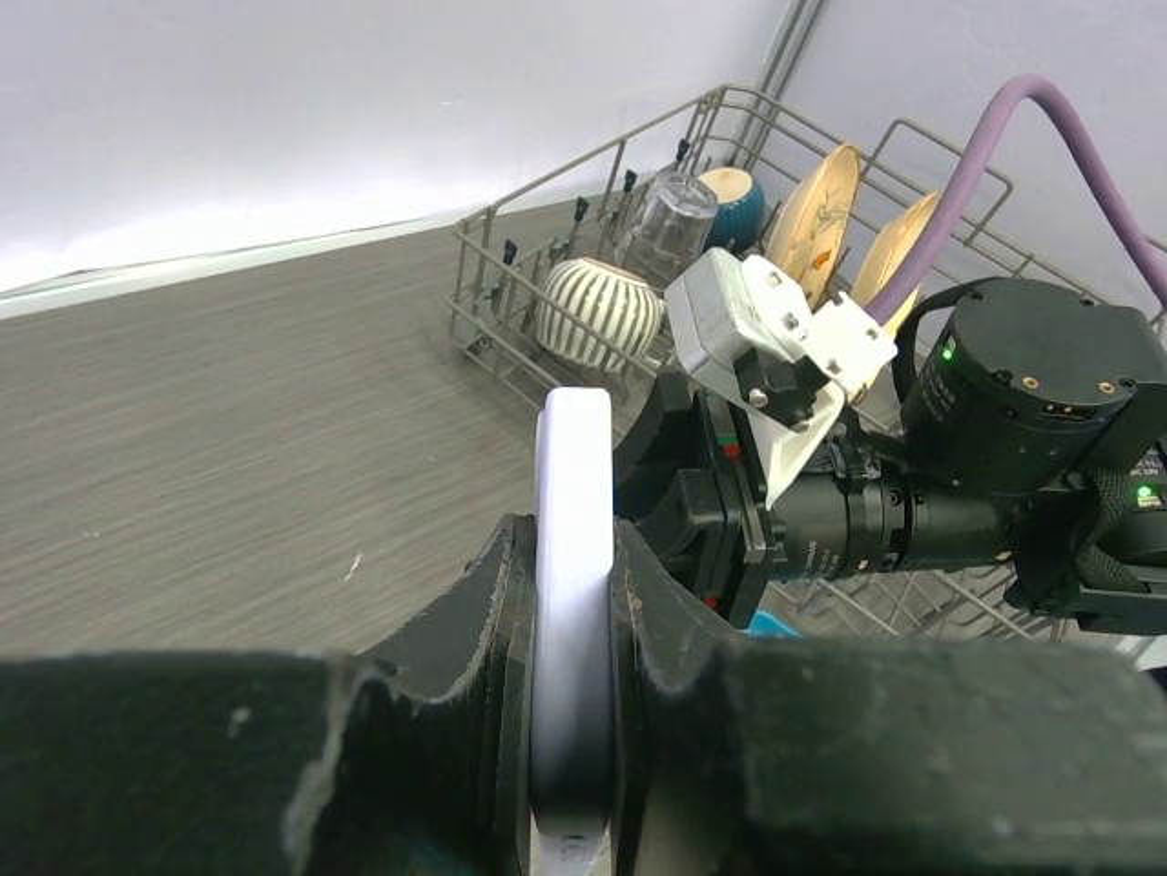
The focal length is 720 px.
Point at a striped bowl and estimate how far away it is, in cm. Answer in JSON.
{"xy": [617, 305], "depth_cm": 55.6}
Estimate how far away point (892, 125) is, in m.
0.759
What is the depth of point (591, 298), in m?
0.554
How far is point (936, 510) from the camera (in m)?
0.263
